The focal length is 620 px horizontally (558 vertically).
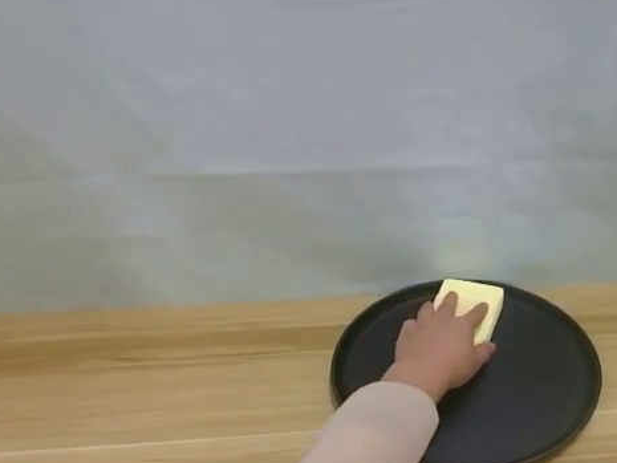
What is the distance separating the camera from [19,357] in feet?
2.174

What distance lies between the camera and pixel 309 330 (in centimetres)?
63.6

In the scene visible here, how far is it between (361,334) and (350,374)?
0.049 m

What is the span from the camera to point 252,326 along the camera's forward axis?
2.120 ft

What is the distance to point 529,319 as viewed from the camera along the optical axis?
0.609 meters

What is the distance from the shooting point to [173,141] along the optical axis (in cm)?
57.8

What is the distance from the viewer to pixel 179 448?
55.2 centimetres

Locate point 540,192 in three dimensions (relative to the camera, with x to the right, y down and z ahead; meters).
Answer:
(0.229, -0.045, 0.597)

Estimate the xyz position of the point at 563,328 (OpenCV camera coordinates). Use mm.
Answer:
(256, 108, 593)

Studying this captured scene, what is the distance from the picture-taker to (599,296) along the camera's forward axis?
630mm

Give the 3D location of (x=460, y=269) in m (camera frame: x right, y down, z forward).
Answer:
(0.161, 0.045, 0.655)

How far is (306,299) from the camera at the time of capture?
26.45 inches

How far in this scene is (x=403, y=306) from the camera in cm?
63.0
